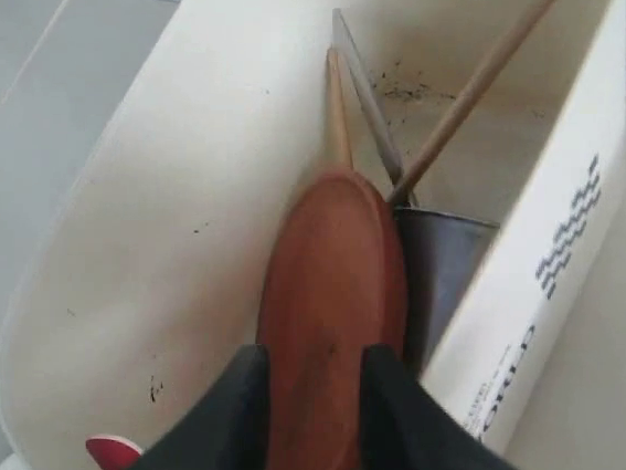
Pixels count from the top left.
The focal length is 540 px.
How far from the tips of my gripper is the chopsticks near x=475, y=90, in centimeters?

Around 21.6cm to the chopsticks near x=475, y=90.

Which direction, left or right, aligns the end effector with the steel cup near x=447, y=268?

My answer: right.

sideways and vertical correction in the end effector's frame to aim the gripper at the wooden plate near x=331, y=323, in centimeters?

Move 0.8cm to the right and 4.4cm down.

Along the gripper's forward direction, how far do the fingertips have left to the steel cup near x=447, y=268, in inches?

3.5in.

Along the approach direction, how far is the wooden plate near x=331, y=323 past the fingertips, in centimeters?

About 10.4cm, forward only.

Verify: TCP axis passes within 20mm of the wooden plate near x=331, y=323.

No.

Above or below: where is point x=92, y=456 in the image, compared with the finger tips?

Point x=92, y=456 appears below the finger tips in the image.

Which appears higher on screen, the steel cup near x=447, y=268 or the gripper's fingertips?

In the photo, the steel cup near x=447, y=268 appears higher than the gripper's fingertips.

